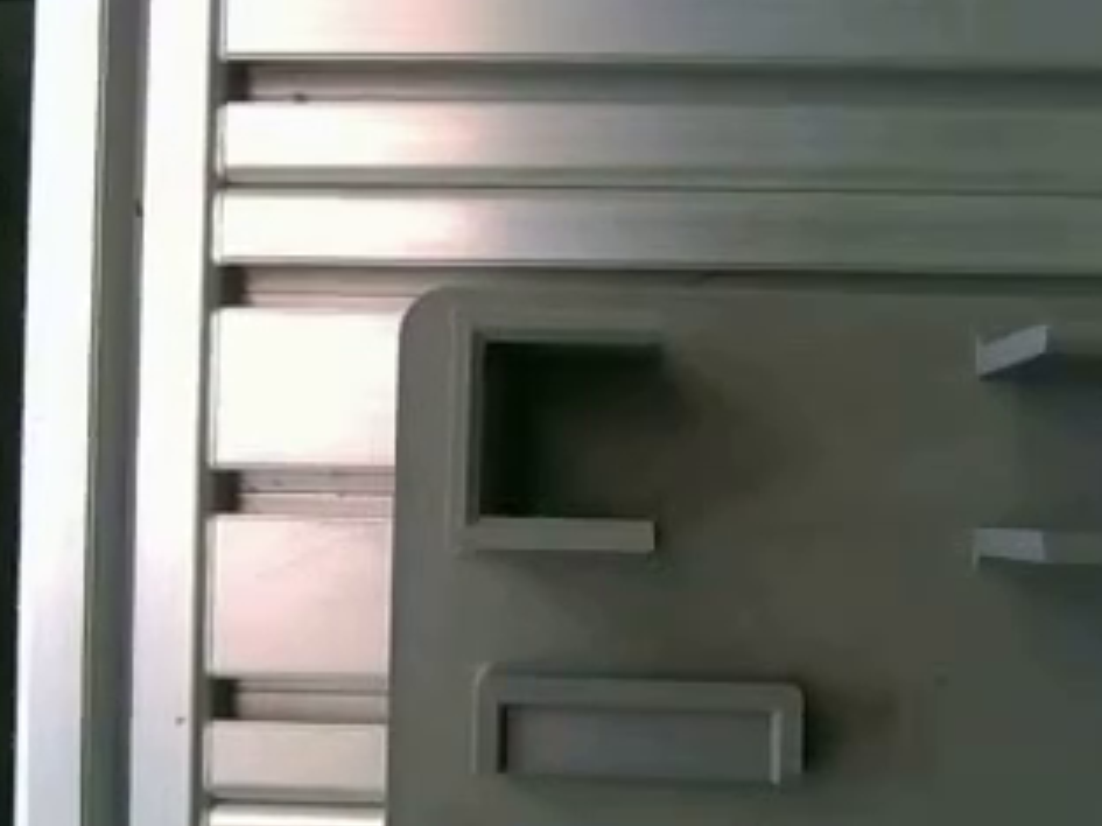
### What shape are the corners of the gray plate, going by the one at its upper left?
The upper-left corner is rounded.

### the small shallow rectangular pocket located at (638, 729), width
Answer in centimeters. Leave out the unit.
2.0

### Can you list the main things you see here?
slotted metal surface, gray plate with raised walls

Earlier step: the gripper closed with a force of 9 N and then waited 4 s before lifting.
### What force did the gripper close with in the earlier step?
9 N

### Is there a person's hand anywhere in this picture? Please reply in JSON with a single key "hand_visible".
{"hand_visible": false}

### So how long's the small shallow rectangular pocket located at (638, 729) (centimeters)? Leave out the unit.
5.8

